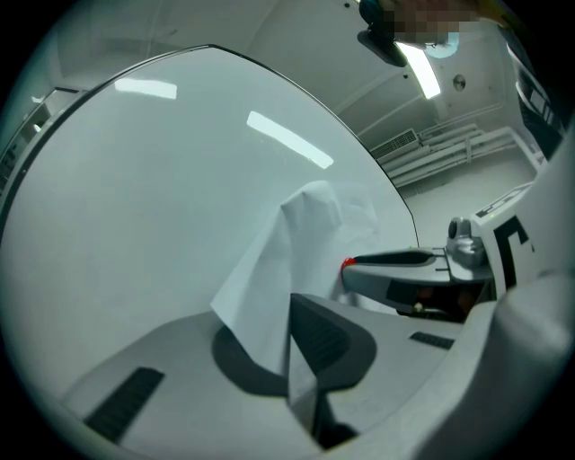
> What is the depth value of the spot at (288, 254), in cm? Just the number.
12.7
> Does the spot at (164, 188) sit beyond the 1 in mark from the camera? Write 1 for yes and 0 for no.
1
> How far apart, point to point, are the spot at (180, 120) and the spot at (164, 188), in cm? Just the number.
7.5
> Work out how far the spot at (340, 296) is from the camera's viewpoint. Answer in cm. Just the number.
13.8
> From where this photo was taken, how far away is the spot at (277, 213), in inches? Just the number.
5.1
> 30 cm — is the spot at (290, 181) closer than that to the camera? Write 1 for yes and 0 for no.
1
